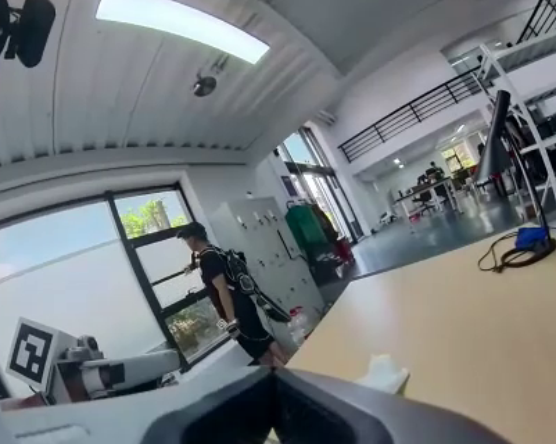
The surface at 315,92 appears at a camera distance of 253 cm.
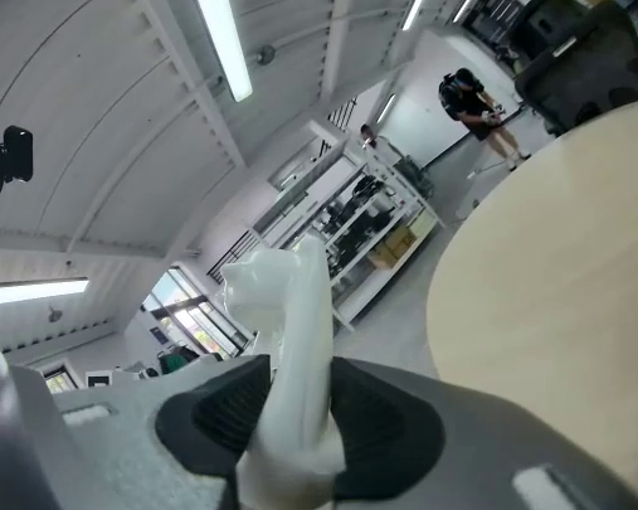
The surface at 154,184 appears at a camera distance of 160 cm.
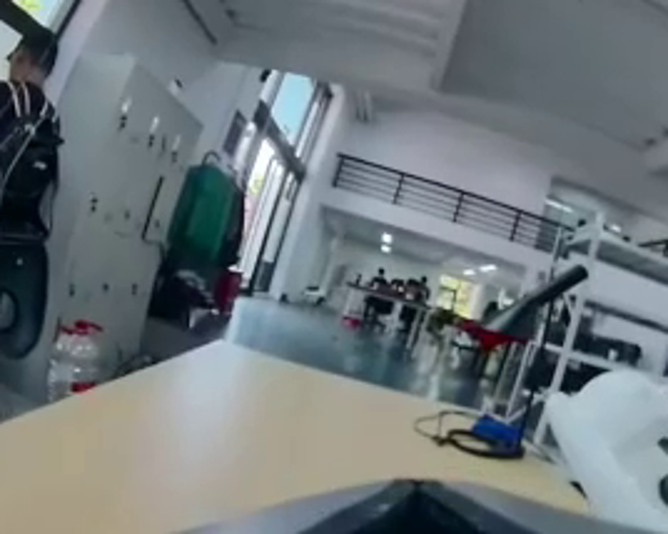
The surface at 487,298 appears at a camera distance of 562 cm.
